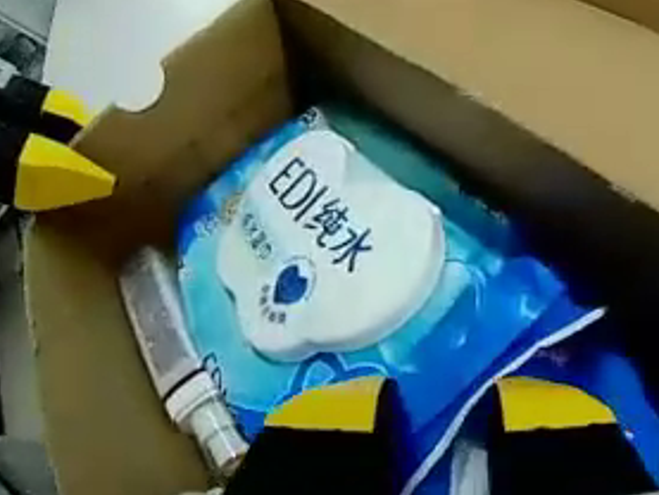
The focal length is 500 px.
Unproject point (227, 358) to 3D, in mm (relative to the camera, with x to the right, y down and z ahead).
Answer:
(-36, 38, 169)

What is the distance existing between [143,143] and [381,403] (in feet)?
0.566

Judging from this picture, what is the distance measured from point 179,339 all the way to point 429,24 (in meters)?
0.155

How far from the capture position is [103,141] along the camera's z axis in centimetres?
21.2

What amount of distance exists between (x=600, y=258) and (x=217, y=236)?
0.516 feet

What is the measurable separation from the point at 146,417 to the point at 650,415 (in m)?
0.166

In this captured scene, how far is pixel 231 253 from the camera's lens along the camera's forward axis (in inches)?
7.77

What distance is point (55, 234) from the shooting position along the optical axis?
207 millimetres

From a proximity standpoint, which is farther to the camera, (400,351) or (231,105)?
(231,105)

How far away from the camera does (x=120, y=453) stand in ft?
0.481

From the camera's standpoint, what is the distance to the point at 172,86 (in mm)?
212

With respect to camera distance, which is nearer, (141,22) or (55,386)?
(55,386)

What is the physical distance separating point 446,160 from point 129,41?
0.494m

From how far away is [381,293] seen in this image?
139mm

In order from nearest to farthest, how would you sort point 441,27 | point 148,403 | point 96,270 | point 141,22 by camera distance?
point 441,27
point 148,403
point 96,270
point 141,22

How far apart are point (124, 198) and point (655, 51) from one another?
0.250 metres

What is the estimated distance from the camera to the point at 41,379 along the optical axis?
0.139 m

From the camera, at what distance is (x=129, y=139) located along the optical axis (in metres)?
0.217

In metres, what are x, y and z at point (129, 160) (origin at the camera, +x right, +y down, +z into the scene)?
(-0.096, -0.037, 0.223)

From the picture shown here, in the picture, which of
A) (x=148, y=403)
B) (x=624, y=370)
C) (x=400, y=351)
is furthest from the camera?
(x=148, y=403)

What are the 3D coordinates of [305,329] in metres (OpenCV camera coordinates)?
(-0.008, 0.025, 0.149)

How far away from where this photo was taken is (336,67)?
18.8 centimetres

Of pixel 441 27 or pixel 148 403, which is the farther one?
pixel 148 403
